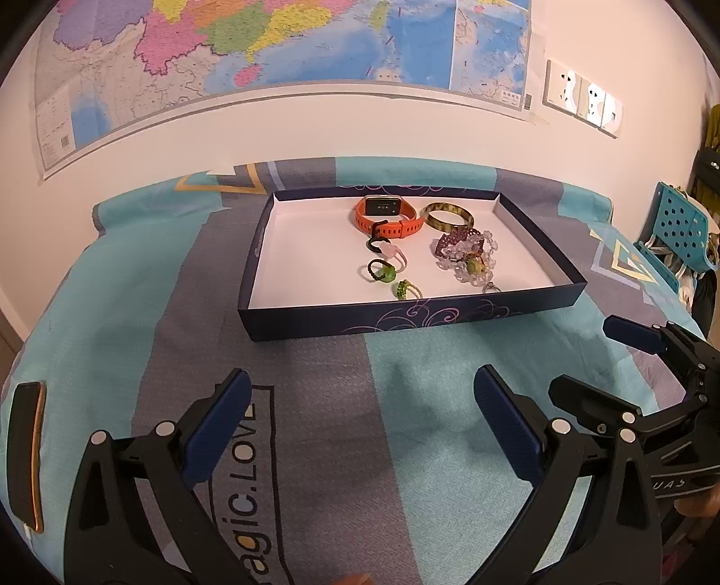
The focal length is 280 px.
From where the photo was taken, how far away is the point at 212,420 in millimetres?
72

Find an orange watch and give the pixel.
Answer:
(388, 217)

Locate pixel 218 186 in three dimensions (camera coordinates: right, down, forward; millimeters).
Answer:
(-201, -147, 333)

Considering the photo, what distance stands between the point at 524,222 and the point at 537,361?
7.37 inches

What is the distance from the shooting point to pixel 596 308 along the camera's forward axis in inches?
8.45

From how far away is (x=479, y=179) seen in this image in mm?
378

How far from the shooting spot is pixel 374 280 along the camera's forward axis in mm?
229

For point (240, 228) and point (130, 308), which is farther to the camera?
point (240, 228)

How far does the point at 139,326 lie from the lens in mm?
177

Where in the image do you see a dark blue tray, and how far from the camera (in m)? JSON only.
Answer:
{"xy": [419, 315], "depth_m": 0.184}

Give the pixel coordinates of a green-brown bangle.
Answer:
(449, 221)

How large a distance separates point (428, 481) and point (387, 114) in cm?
39.8

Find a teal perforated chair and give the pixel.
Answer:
(680, 230)

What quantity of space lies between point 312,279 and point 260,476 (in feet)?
0.509

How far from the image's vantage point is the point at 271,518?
98 mm

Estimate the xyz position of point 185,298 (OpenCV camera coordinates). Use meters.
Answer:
(-0.152, 0.007, 0.205)

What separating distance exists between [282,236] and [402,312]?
0.516 ft

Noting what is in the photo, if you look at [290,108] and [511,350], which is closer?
[511,350]

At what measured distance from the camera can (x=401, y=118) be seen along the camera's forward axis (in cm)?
32.6

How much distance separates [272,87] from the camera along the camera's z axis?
0.273 meters

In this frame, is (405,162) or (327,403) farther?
(405,162)
